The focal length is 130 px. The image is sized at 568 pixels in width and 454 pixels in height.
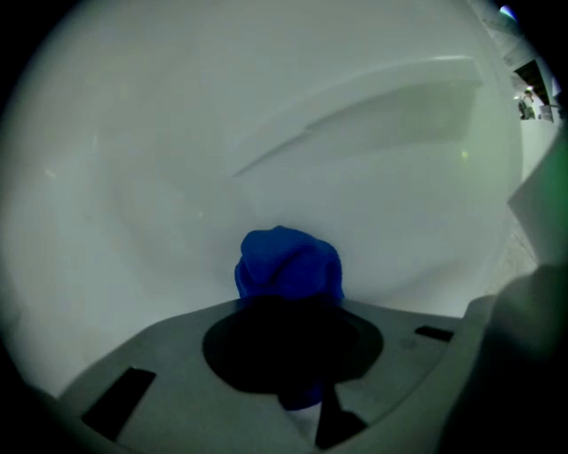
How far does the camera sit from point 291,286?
0.092 meters

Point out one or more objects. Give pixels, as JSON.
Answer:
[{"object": "moulded ledge", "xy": [382, 83]}, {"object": "bunched blue cloth", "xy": [288, 267]}]
